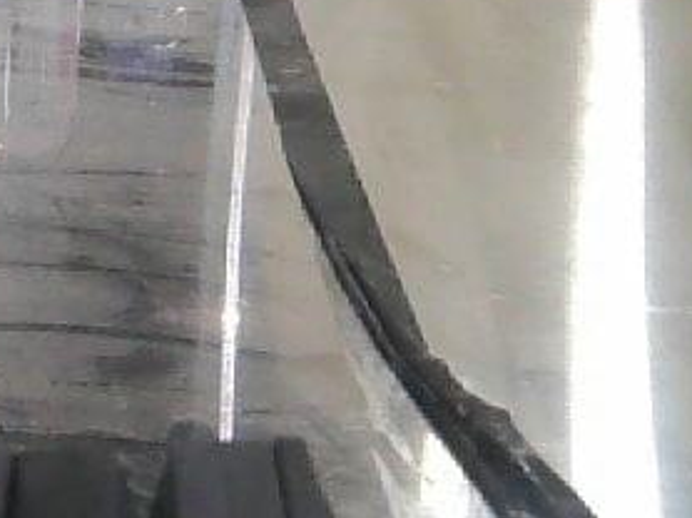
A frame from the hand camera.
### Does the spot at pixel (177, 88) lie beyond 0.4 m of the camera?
No

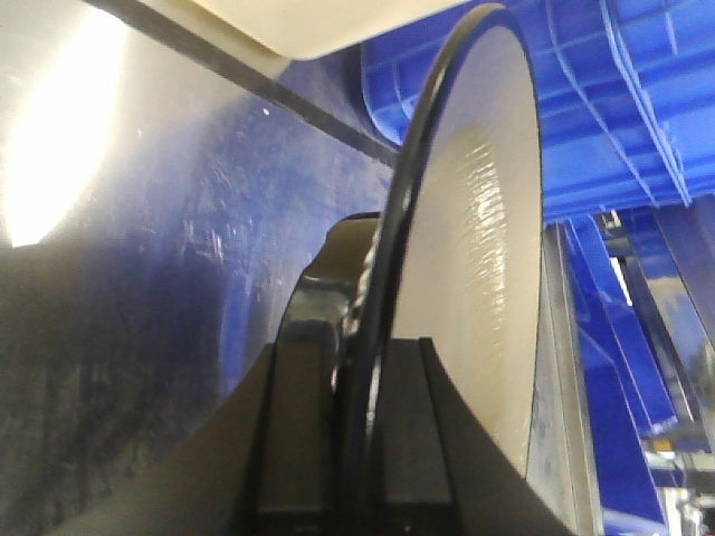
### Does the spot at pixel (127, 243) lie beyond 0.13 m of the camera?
Yes

